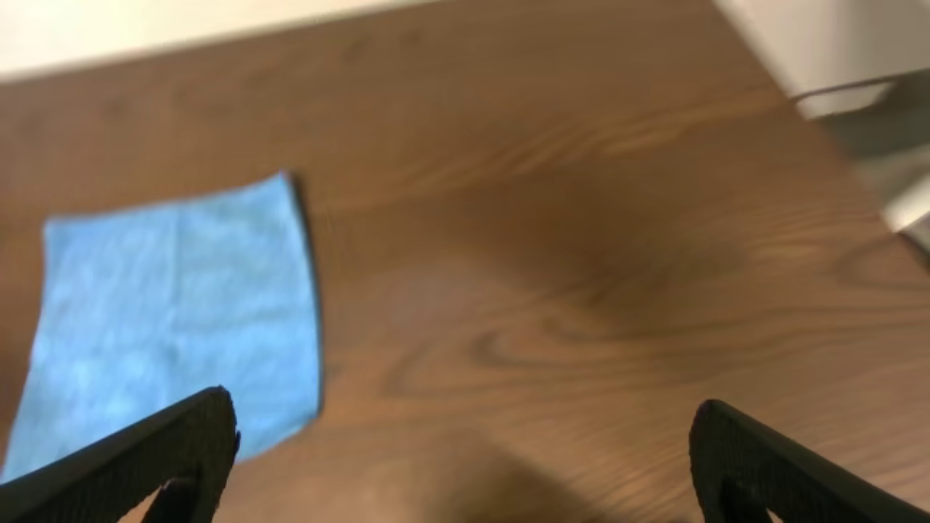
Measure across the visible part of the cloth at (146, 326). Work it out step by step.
Actual size ≈ 30.4 cm
Edges: (35, 337), (316, 311)
Size in pixels = √((316 − 35)² + (337 − 311)²) = 282 px
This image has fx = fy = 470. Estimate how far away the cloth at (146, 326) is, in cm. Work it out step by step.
Distance = focal length × actual size / size in pixels = 470 × 30.4 / 282 = 50.7 cm
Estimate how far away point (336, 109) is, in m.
0.636
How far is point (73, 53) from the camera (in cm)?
66.5
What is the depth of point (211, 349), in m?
0.485
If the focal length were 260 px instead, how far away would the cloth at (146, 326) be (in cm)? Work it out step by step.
Distance = focal length × actual size / size in pixels = 260 × 30.4 / 282 = 28.0 cm
